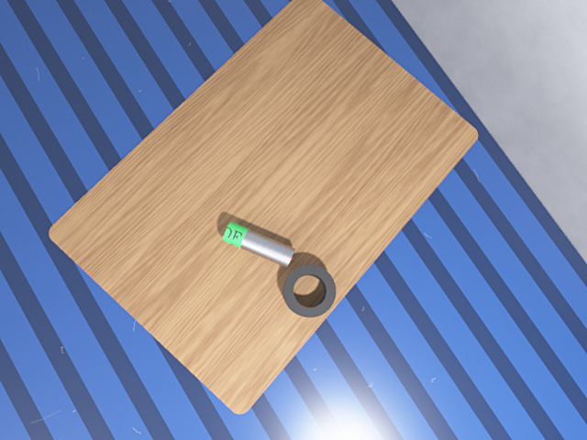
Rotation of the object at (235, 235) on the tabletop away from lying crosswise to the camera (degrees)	23
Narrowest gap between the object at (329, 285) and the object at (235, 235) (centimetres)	0.6
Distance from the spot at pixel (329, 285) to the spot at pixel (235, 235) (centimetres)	10.4
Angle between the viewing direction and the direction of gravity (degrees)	12
